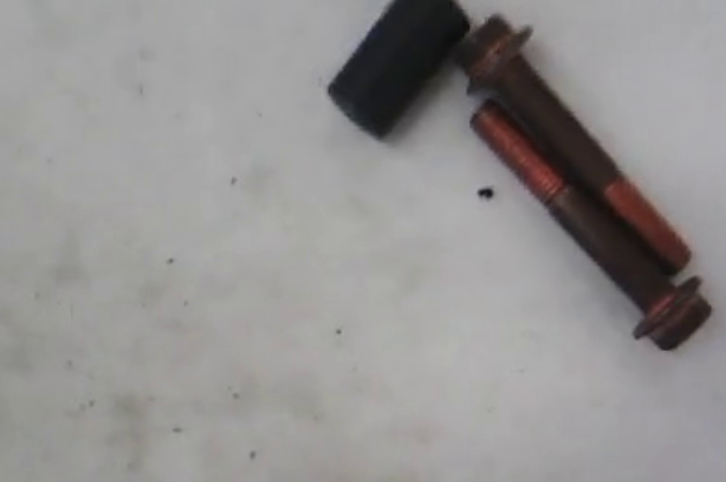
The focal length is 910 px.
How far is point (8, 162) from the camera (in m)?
0.226
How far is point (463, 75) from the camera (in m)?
0.224
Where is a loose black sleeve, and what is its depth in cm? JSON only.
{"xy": [396, 56], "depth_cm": 20.9}
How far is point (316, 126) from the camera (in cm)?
22.5
